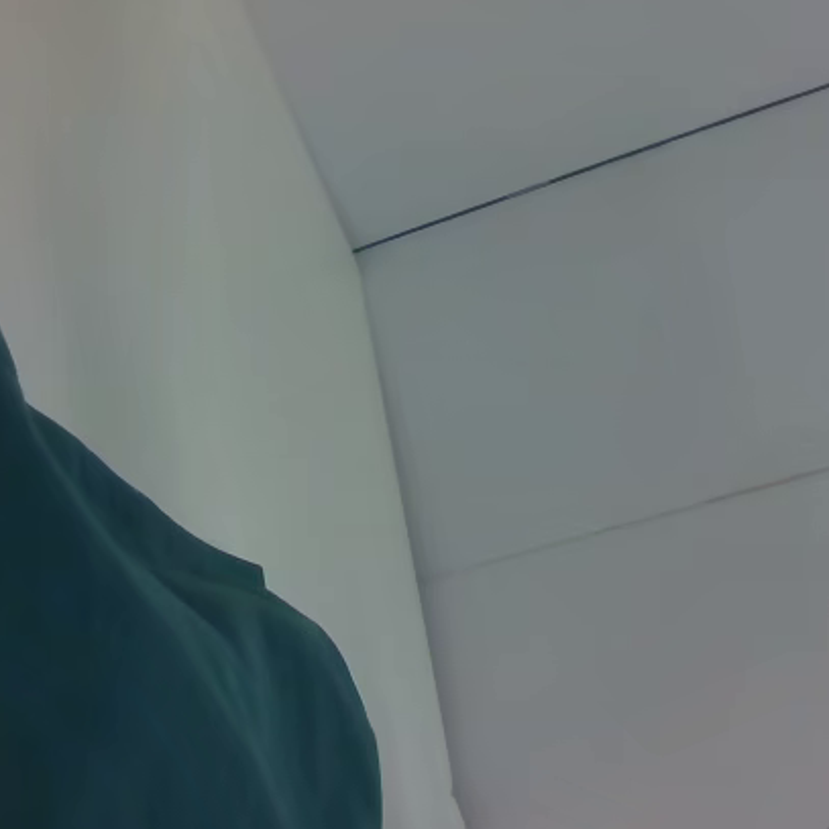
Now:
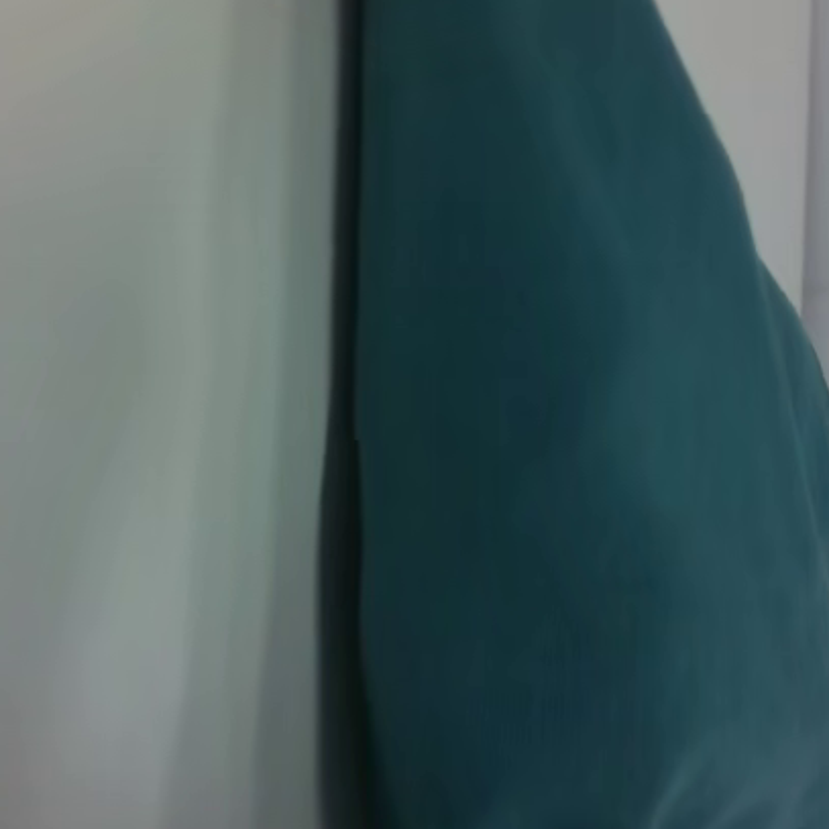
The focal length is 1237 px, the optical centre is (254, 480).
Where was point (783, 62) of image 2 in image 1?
[356, 421]
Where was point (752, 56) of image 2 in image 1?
[323, 433]
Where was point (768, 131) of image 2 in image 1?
[353, 482]
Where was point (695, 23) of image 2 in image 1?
[262, 439]
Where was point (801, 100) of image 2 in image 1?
[382, 441]
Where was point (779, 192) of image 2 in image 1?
[375, 524]
